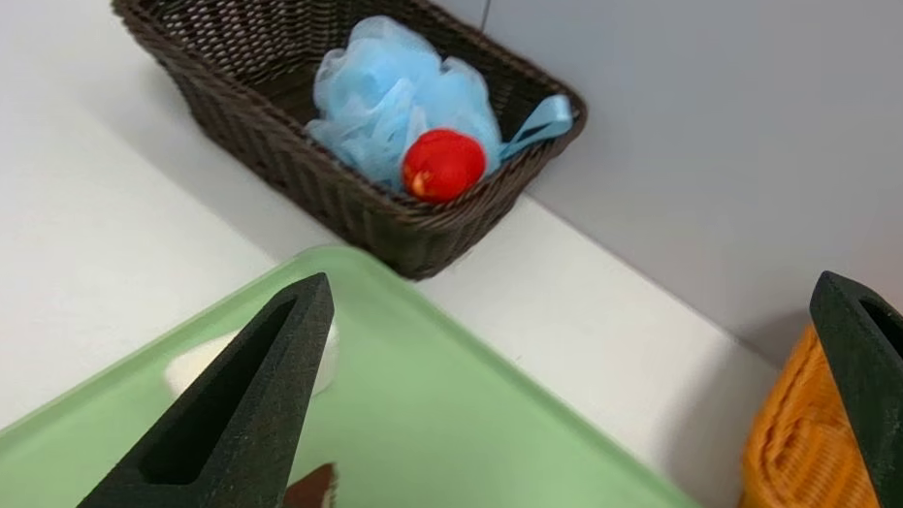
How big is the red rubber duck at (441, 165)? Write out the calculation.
True size ≈ 4.1 cm
Edges: (417, 141), (466, 190)
Size in the image = √((466 − 417)² + (190 − 141)²) = 69 px
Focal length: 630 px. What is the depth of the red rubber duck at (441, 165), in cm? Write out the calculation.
Distance = focal length × true size ÷ size in the image = 630 × 4.1 ÷ 69 = 37.4 cm
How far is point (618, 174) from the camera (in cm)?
48.5
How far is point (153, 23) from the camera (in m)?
0.398
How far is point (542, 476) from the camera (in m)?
0.379
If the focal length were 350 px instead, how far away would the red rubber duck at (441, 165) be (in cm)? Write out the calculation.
Distance = focal length × true size ÷ size in the image = 350 × 4.1 ÷ 69 = 20.8 cm
